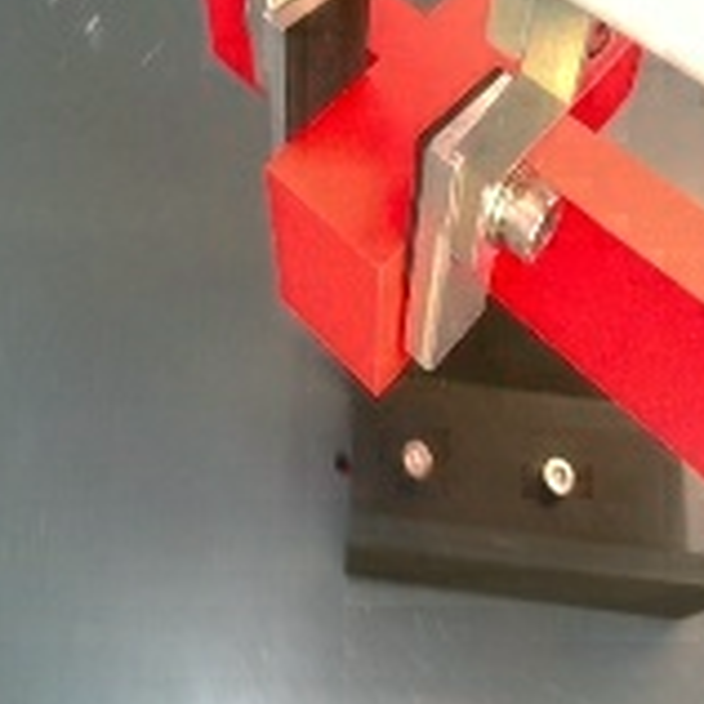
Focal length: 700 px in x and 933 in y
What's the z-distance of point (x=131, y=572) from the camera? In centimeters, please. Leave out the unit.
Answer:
24.7
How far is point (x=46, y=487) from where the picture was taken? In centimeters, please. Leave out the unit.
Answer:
25.6
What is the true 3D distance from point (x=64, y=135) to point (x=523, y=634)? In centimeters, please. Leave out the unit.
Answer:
24.3
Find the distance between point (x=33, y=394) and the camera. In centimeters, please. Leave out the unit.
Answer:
26.6
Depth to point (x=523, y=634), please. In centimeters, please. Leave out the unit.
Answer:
24.5
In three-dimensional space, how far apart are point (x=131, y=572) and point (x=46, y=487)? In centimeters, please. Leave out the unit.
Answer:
4.2
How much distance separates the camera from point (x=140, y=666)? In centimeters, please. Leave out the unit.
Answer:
23.8
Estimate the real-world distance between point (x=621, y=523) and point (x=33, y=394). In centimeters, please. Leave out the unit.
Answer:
22.3
